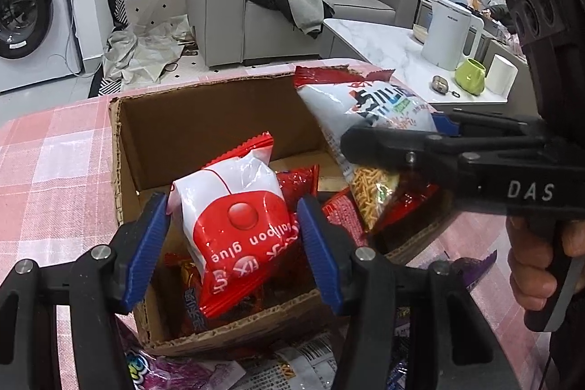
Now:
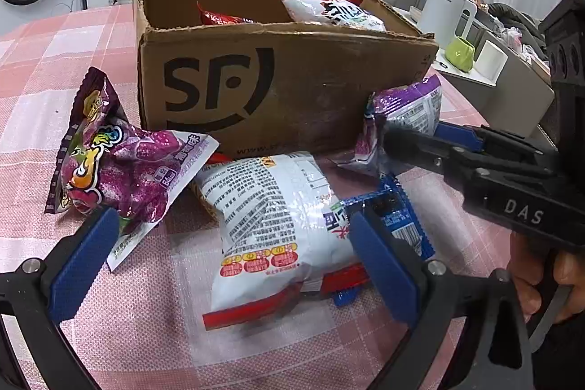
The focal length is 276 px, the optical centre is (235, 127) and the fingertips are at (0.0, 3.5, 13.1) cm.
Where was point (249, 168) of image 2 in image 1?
[271, 379]
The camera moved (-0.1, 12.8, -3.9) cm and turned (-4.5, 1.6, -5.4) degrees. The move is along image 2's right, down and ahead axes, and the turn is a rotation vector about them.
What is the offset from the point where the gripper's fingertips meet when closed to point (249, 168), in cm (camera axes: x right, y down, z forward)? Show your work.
Match in image 1: (271, 379)
Lens distortion: too large to triangulate
Estimated depth ≈ 17.1 cm
Right of the camera = (x - centre x) · depth / focal length = (249 - 235) · 17.1 / 276 = 0.9 cm
Down from the camera = (y - centre y) · depth / focal length = (168 - 127) · 17.1 / 276 = 2.5 cm
From the fingertips = (right, down, depth) - fingertips = (0.9, 2.5, 17.1) - (0.0, 3.5, 13.1) = (0.9, -1.0, 4.0) cm
Would closing now pinch that exact spot? no
